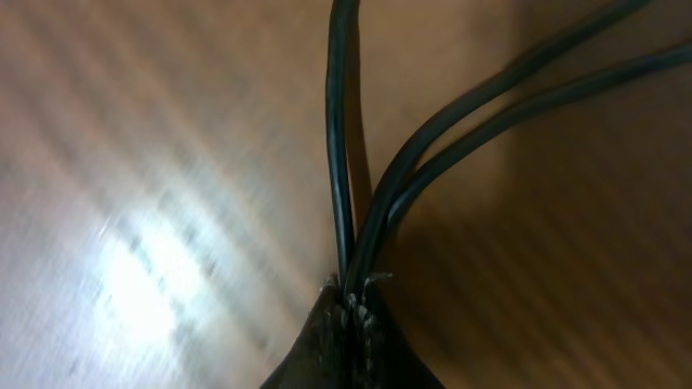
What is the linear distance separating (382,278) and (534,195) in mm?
49

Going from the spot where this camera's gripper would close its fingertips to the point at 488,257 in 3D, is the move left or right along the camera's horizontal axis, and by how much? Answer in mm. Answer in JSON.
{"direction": "right", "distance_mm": 42}

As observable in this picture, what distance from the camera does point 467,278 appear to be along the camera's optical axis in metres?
0.10

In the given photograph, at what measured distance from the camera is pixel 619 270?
0.328 feet

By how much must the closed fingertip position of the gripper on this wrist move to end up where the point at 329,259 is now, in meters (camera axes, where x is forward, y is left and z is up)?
(0.004, 0.004, 0.016)

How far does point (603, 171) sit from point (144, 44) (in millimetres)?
131

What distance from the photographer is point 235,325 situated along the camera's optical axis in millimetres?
101

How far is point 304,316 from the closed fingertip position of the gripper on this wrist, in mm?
13

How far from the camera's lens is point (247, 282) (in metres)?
0.10

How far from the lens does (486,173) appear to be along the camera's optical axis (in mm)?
97

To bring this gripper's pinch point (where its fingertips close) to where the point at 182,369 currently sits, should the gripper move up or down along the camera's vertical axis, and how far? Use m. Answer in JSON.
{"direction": "down", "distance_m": 0.017}

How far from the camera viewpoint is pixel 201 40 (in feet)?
0.30

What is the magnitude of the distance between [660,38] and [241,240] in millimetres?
126

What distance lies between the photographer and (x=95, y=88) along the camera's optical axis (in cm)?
9.4

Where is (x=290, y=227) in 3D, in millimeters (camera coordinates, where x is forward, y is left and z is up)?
(98, 15, -10)

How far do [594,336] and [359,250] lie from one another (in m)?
0.07

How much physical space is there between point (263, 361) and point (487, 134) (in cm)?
9.1

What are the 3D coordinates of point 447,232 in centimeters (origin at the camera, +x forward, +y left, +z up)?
(9.9, -2.9, -1.1)

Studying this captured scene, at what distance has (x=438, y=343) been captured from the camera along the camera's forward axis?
0.10 meters

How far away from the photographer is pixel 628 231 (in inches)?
3.89

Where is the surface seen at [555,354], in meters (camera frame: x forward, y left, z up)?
(0.103, -0.063, -0.048)

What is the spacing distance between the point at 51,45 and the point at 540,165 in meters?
0.14
